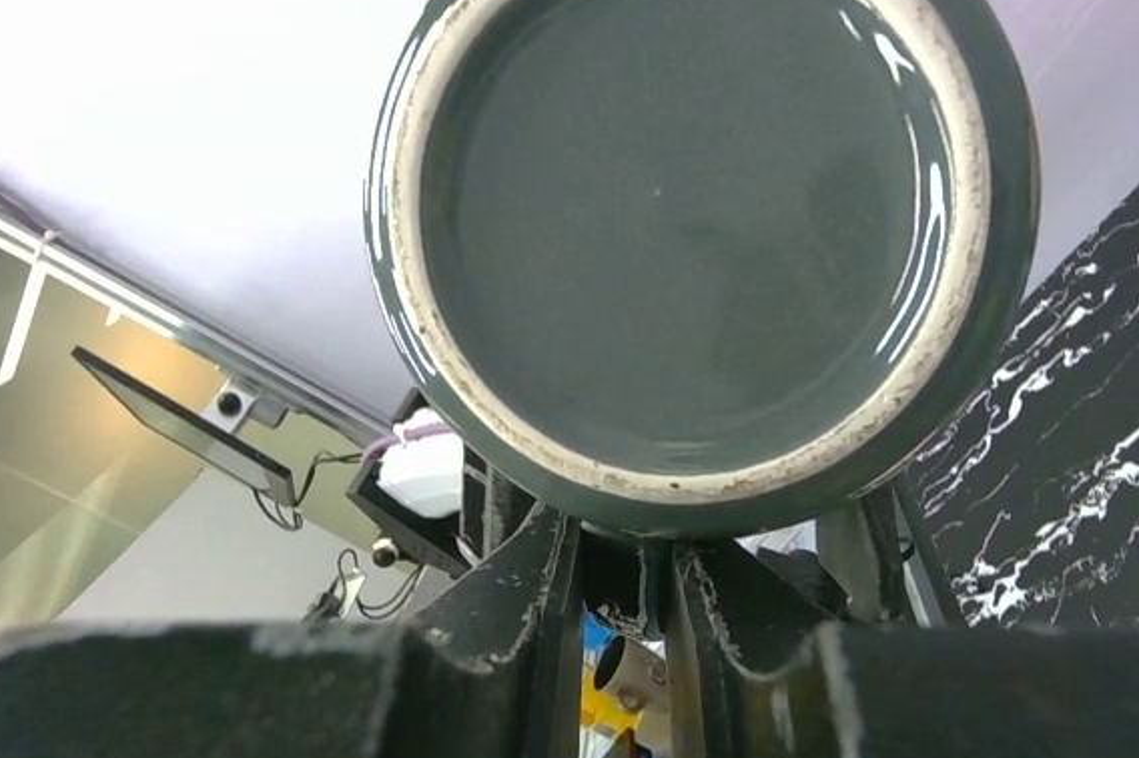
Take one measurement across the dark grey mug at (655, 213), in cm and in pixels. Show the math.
Real size ≈ 7.4 cm
Endpoints: (367, 213), (1035, 213)
Size in pixels = 1035 - 367 = 668 px
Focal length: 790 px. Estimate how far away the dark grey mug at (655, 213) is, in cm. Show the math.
Distance from the camera = focal length × real size / size in pixels = 790 × 7.4 / 668 = 8.8 cm
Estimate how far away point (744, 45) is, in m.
0.09
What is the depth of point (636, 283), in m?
0.09
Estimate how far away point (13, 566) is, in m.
2.55
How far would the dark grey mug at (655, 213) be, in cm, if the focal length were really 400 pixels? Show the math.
Distance from the camera = focal length × real size / size in pixels = 400 × 7.4 / 668 = 4.4 cm
